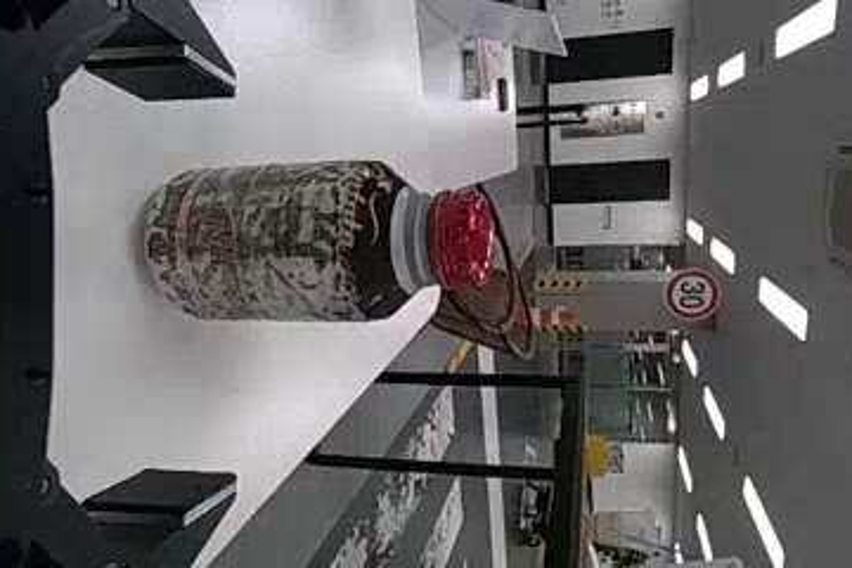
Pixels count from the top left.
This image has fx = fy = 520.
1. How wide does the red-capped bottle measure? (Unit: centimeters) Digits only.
5.8
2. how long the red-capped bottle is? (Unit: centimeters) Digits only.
13.4
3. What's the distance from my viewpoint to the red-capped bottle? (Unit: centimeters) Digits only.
18.0
